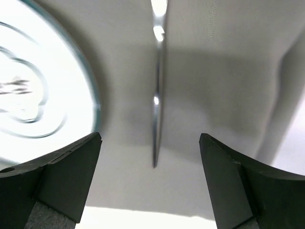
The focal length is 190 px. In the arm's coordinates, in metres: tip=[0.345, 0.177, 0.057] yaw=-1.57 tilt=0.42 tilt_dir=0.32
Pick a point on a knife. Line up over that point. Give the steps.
Knife: at (156, 124)
Where the gripper would land: (155, 119)
Gap right in the image ≈ 0.001 m
Gap up in the image ≈ -0.005 m
Image right, in the arm's axes = (cos(yaw), sin(yaw)) = (cos(-1.57), sin(-1.57)) = (0.001, -1.000)
Image up, in the arm's axes = (-sin(yaw), cos(yaw)) = (1.000, 0.001)
Move = gap right × image right + gap up × image up = 0.001 × (0.001, -1.000) + (-0.005) × (1.000, 0.001) = (-0.005, -0.001) m
Goal = tip + move = (0.345, 0.177) + (-0.005, -0.001) = (0.340, 0.176) m
Length of the move = √((-0.005)² + (-0.001)²) = 0.005 m
Lined up before moving (within 0.02 m)? 0.005 < 0.02, so yes
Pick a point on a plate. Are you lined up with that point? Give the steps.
Plate: at (38, 95)
Where the gripper would land: (155, 119)
Gap right in the image ≈ -0.111 m
Gap up in the image ≈ 0.020 m
Image right, in the arm's axes = (cos(yaw), sin(yaw)) = (cos(-1.57), sin(-1.57)) = (0.001, -1.000)
Image up, in the arm's axes = (-sin(yaw), cos(yaw)) = (1.000, 0.001)
Move = gap right × image right + gap up × image up = -0.111 × (0.001, -1.000) + 0.020 × (1.000, 0.001) = (0.020, 0.111) m
Goal = tip + move = (0.345, 0.177) + (0.020, 0.111) = (0.365, 0.288) m
Length of the move = √(0.020² + 0.111²) = 0.113 m
Lined up (within 0.02 m)? 0.113 ≥ 0.02, so no
